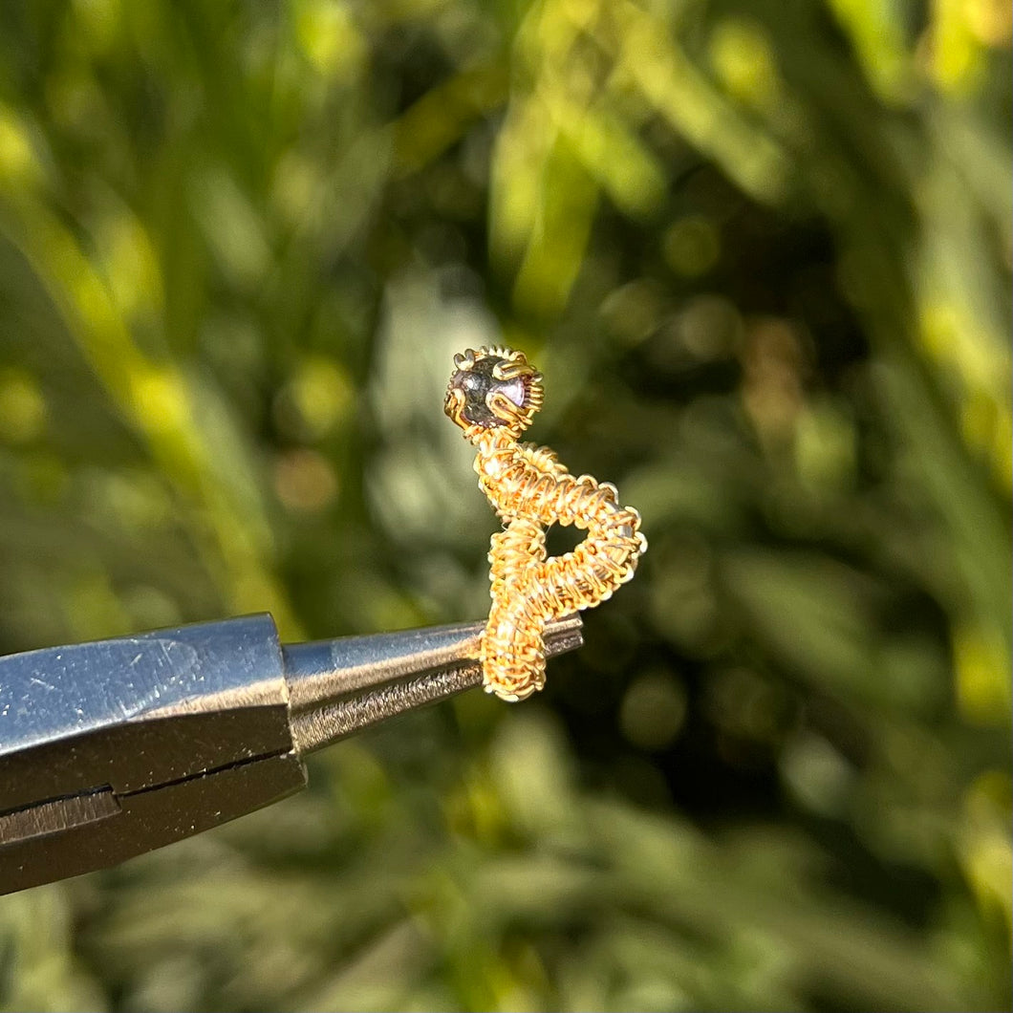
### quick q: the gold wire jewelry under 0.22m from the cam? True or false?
true

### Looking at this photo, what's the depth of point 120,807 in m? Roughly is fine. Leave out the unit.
0.12

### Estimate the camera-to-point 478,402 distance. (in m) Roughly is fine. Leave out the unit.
0.12

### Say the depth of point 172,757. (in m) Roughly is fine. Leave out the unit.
0.12

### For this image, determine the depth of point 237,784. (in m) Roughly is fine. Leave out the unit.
0.12

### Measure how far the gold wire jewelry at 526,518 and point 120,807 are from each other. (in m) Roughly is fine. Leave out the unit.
0.03

